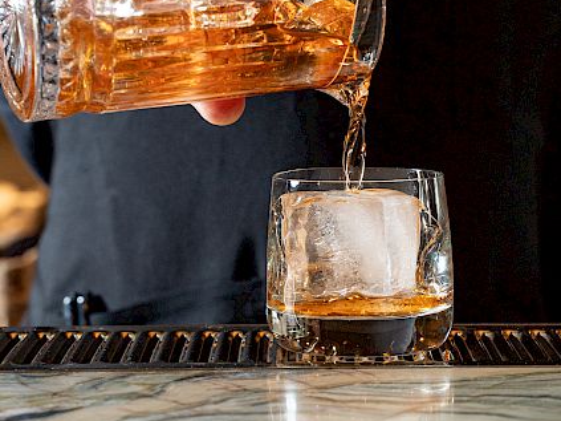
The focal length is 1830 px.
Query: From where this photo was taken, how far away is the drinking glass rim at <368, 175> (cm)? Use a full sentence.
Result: The camera sees the drinking glass rim at <368, 175> at a depth of 91.7 cm.
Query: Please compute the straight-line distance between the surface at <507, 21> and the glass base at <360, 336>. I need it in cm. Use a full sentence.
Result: The distance from the surface at <507, 21> to the glass base at <360, 336> is 41.8 cm.
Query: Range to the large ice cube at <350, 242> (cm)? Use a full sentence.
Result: The depth at the large ice cube at <350, 242> is 85.5 cm.
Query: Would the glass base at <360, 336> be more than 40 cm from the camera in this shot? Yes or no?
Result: Yes
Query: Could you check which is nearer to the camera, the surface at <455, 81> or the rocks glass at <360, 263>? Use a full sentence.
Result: Of the surface at <455, 81> and the rocks glass at <360, 263>, the shallower in depth is the rocks glass at <360, 263>.
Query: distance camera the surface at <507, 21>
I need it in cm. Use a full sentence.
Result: The depth at the surface at <507, 21> is 122.3 cm.
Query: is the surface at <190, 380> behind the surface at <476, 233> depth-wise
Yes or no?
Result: No
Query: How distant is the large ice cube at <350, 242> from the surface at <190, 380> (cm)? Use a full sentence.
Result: The 3D distance between the surface at <190, 380> and the large ice cube at <350, 242> comes to 9.8 cm.
